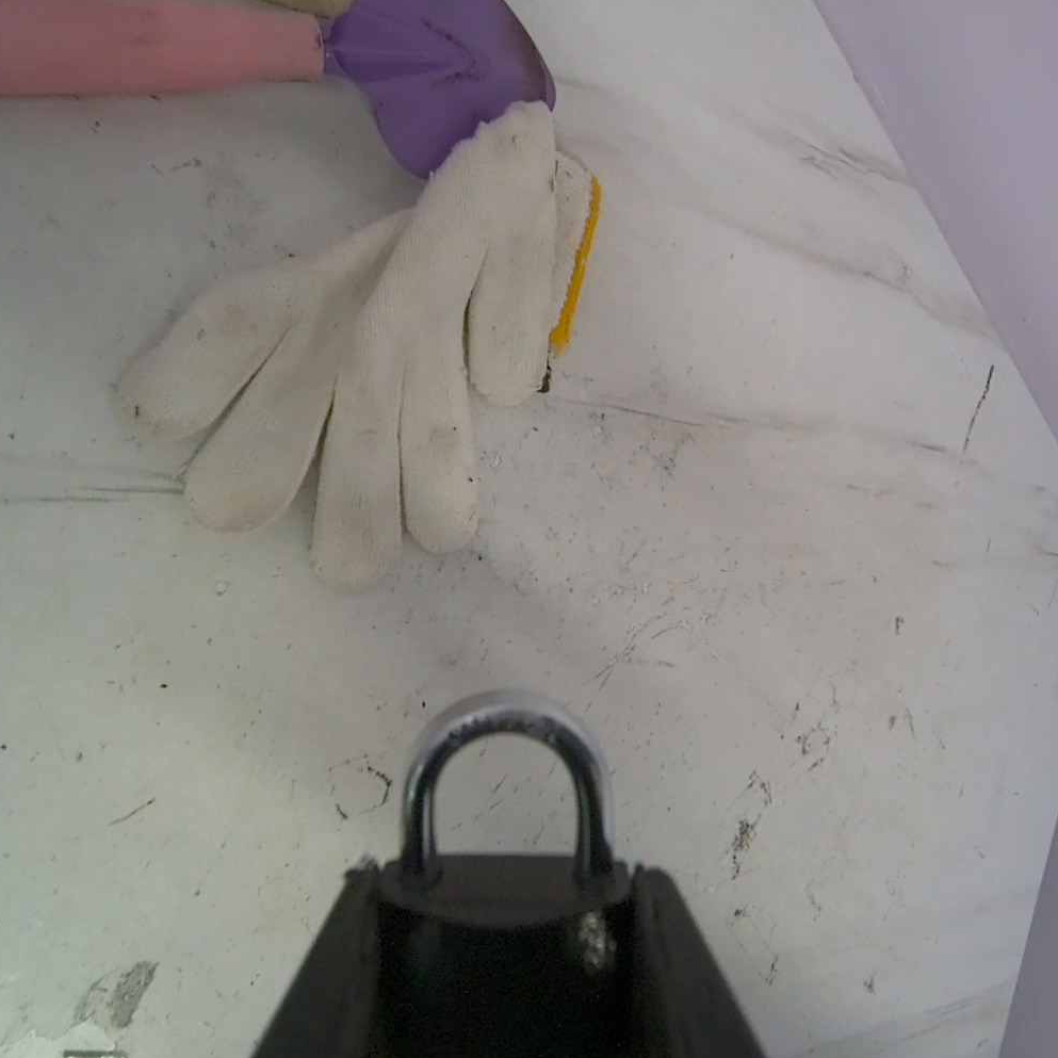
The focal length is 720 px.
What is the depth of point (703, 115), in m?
0.351
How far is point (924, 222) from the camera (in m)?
0.460
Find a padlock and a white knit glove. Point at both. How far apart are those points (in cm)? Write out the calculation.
Padlock: pixel (505, 932), depth: about 8.4 cm
White knit glove: pixel (356, 334), depth: about 23.5 cm
Difference across the image: about 11.1 cm
Depth difference = 23.5 - 8.4 = 15.1 cm
Distance = sqrt(difference across the image^2 + depth difference^2) = sqrt(11.1^2 + 15.1^2) = 18.7 cm
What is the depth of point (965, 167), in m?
0.448
